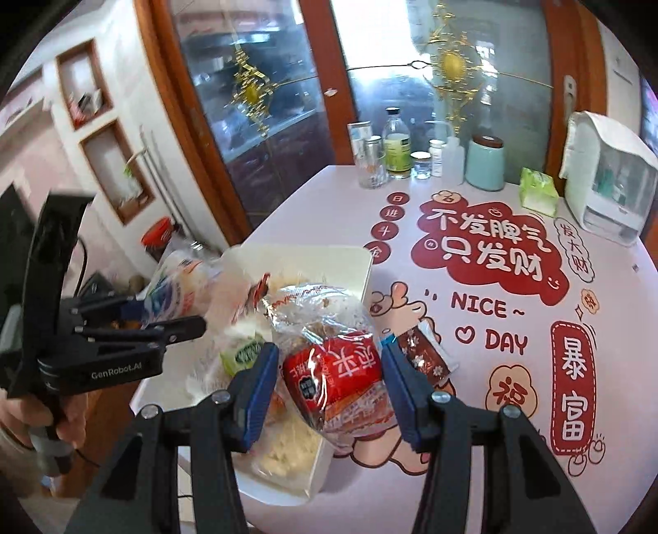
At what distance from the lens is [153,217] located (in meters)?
1.213

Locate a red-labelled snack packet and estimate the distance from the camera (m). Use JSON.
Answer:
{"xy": [333, 370], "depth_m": 0.107}

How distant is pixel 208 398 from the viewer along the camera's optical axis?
0.075m

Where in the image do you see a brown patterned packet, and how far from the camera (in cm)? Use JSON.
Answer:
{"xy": [428, 357], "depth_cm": 28.4}

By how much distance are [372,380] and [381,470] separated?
0.654 ft

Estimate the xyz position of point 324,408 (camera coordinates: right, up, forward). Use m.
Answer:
(-0.003, -0.056, 0.102)

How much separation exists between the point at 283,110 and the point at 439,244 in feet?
2.425

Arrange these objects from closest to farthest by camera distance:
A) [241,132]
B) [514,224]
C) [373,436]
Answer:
[373,436]
[514,224]
[241,132]

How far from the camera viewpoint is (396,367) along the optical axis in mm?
100

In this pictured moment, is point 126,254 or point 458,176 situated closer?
point 458,176

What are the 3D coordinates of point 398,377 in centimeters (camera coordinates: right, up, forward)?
(2.7, -3.8, 9.4)

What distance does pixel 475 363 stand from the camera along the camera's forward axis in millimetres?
277

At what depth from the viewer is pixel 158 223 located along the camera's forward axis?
112.4 cm

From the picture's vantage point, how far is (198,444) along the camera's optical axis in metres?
0.054

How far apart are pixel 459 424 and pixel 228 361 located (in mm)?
281

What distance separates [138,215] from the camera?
1.139 metres

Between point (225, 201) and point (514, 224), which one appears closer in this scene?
point (514, 224)

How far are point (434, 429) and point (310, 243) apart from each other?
469 millimetres

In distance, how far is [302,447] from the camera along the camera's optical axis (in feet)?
0.740
